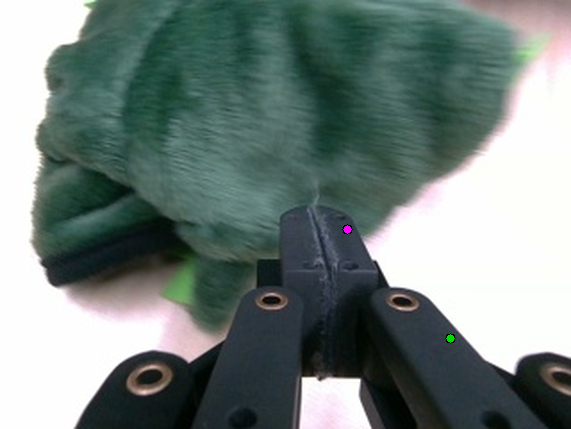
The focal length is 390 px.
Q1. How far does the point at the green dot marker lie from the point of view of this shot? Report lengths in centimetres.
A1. 6.2 centimeters.

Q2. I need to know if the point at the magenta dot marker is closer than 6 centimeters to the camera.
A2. No.

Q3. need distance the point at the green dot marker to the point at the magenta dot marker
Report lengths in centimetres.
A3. 3.8 centimeters.

